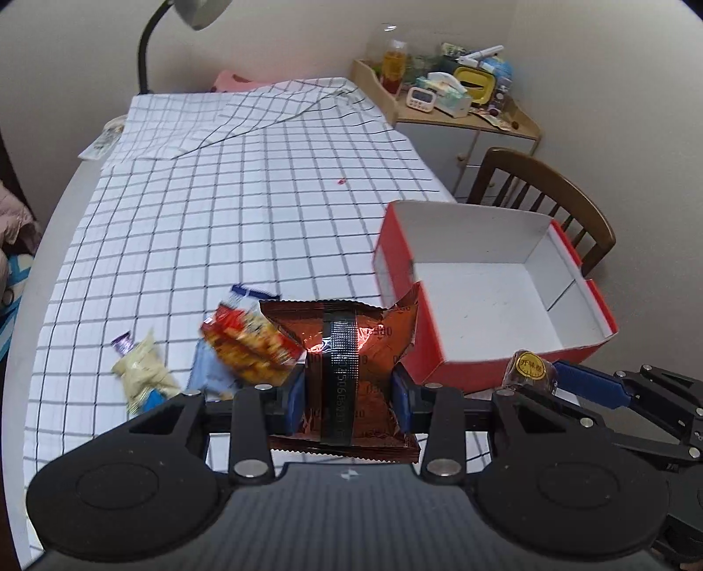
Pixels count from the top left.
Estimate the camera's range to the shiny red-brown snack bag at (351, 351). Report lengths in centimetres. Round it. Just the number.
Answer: 13
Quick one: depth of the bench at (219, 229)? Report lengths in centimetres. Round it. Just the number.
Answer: 47
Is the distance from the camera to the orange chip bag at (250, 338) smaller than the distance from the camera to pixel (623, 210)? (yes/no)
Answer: yes
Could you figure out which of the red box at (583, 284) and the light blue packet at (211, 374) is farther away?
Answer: red box
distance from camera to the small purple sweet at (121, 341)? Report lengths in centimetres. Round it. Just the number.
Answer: 32
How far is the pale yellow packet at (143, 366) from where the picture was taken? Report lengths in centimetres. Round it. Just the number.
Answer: 28
